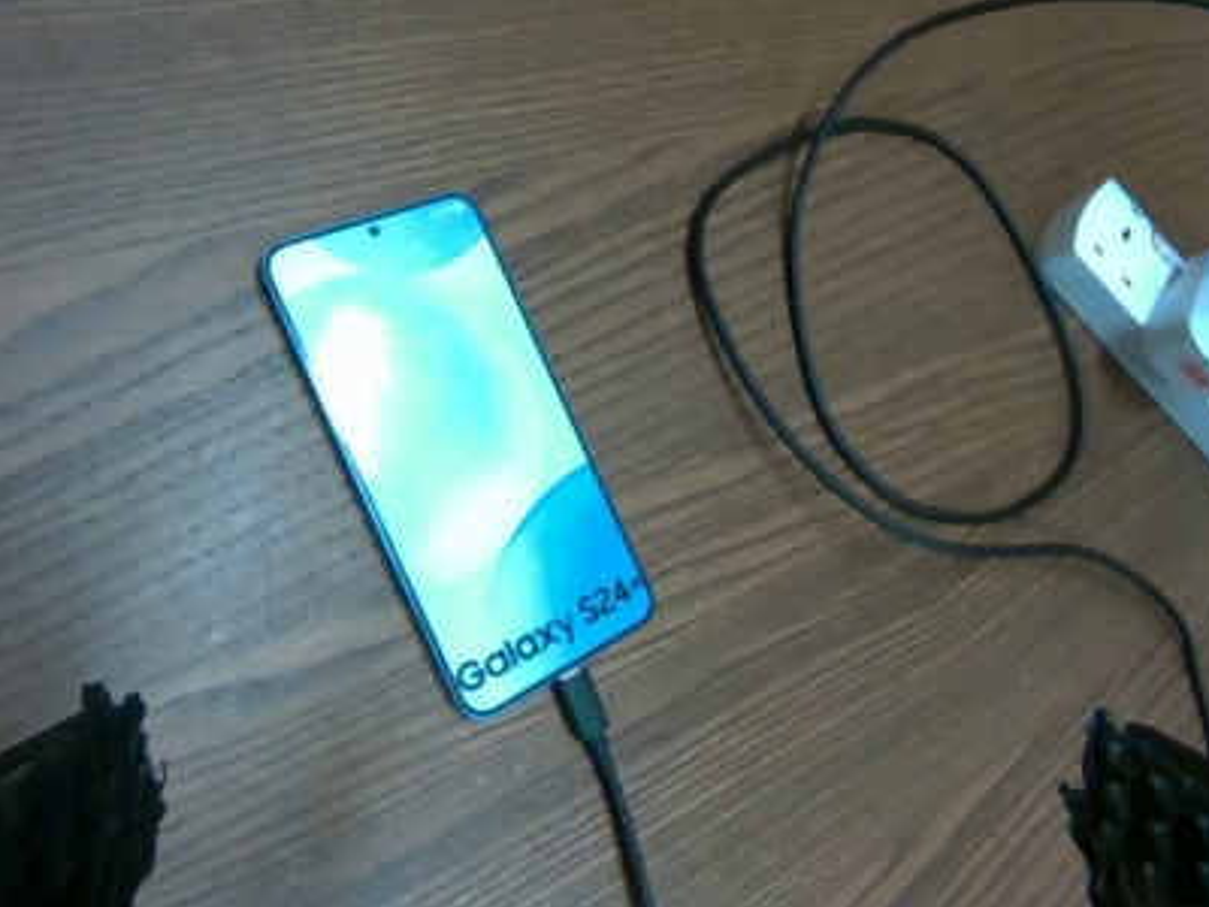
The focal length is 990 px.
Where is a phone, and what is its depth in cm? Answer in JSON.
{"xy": [463, 455], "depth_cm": 31.2}
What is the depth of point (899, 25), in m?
0.464
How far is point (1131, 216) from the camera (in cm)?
47.6
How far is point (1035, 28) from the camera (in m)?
0.515
